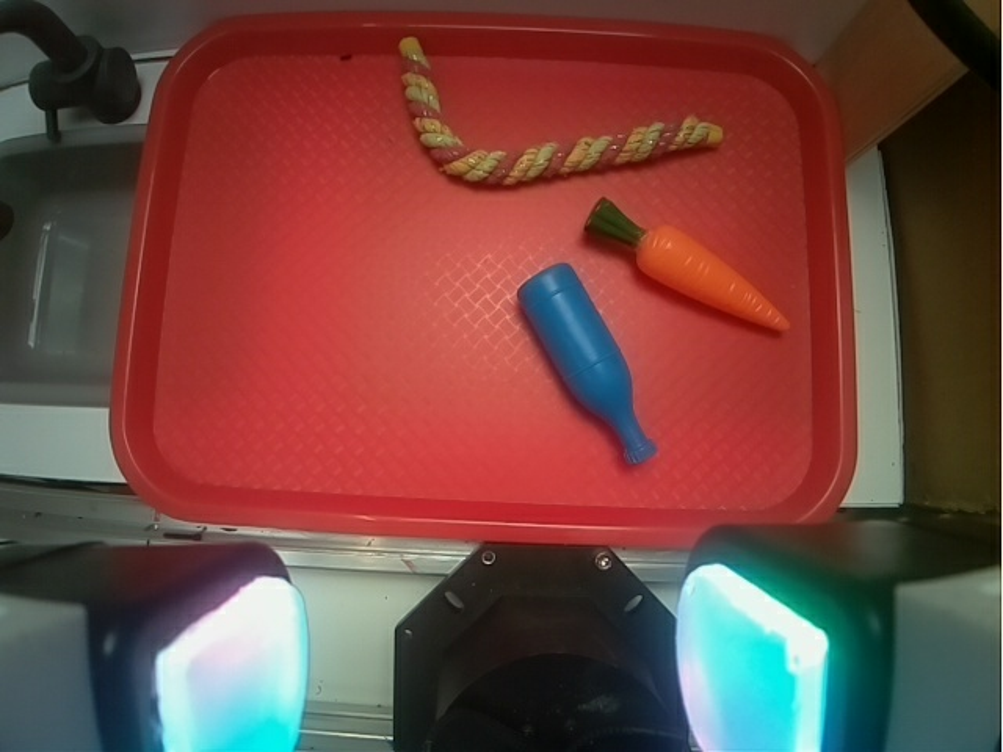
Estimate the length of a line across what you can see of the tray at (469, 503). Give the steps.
Real size ≈ 41.4 cm
Edge pixels: (130, 262), (850, 295)
Size in the image = √((850 - 130)² + (295 - 262)²) = 721 px
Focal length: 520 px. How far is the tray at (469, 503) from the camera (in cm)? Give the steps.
Depth = focal length · real size / size in the image = 520 · 41.4 / 721 = 29.9 cm
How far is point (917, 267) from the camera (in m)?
0.283
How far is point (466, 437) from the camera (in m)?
0.290
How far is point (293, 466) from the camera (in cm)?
29.0
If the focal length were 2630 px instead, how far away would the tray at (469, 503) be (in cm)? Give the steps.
Depth = focal length · real size / size in the image = 2630 · 41.4 / 721 = 151.0 cm
